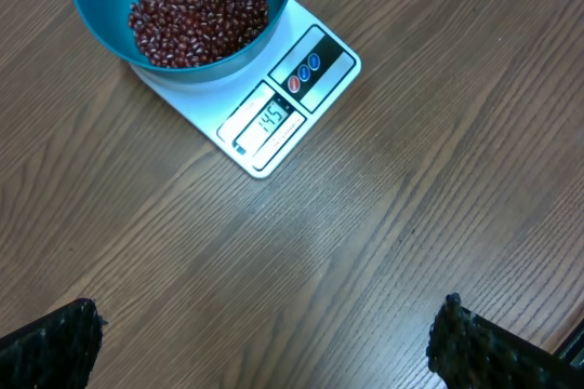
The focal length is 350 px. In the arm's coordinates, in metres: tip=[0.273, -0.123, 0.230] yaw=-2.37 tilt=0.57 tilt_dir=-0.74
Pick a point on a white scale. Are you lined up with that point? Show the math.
White scale: pixel (254, 109)
Going straight down, the gripper lands at: (280, 261)
Offset right in the picture ≈ -0.025 m
Offset up in the picture ≈ 0.138 m
Picture right, in the arm's axes = (cos(yaw), sin(yaw)) = (cos(-2.37), sin(-2.37)) = (-0.717, -0.697)
Picture up, in the arm's axes = (-sin(yaw), cos(yaw)) = (0.697, -0.717)
Move = offset right * picture right + offset up * picture up = -0.025 * (-0.717, -0.697) + 0.138 * (0.697, -0.717) = (0.114, -0.082) m
Goal = tip + move = (0.273, -0.123) + (0.114, -0.082) = (0.387, -0.205) m
Length of the move = sqrt(0.114^2 + (-0.082)^2) = 0.140 m
Lined up (within 0.02 m)? 0.140 >= 0.02, so no
